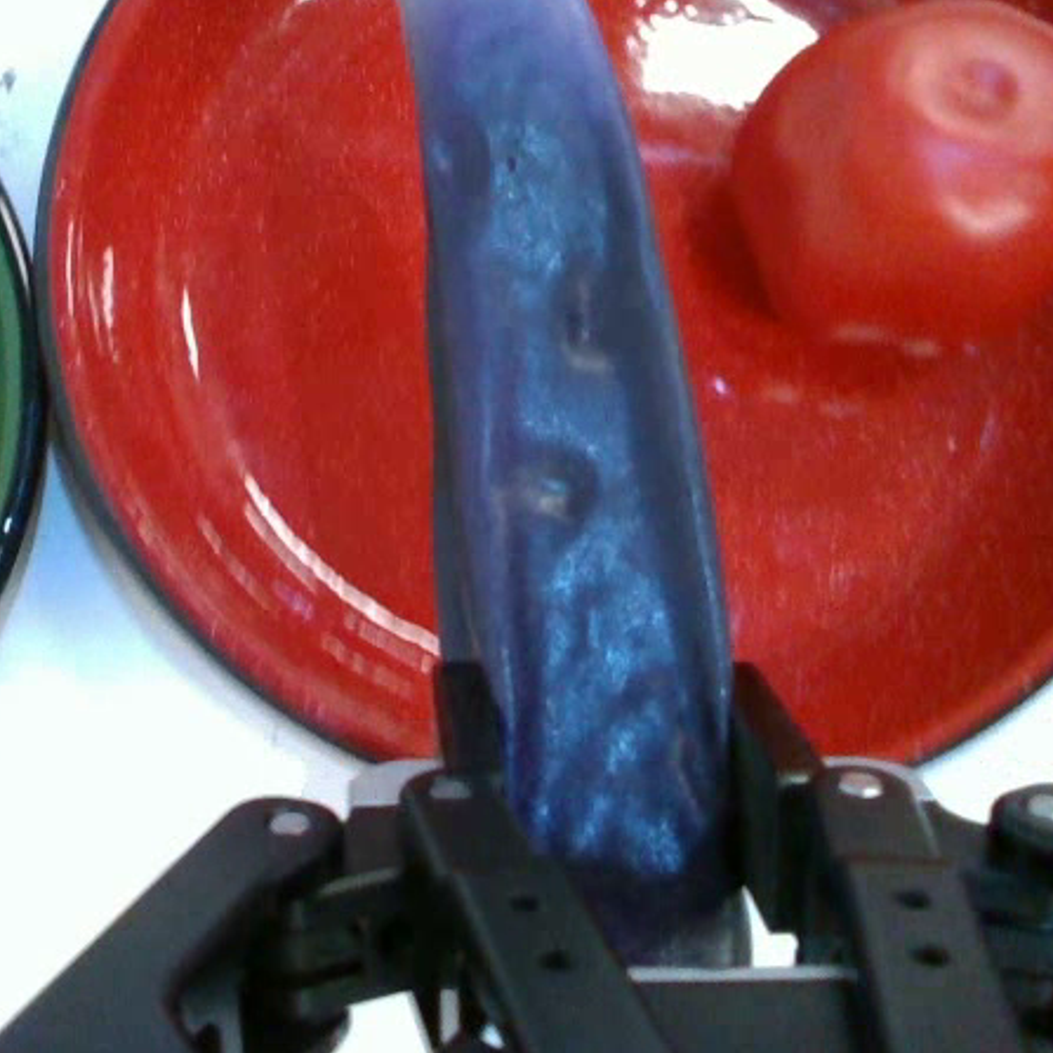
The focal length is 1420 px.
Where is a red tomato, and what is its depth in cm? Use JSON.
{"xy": [934, 161], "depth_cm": 27.8}
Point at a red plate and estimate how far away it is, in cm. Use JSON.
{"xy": [222, 380], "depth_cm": 32.9}
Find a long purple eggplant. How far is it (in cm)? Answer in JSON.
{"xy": [566, 429], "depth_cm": 16.9}
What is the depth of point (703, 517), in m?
0.17
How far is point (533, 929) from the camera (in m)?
0.11
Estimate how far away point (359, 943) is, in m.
0.13
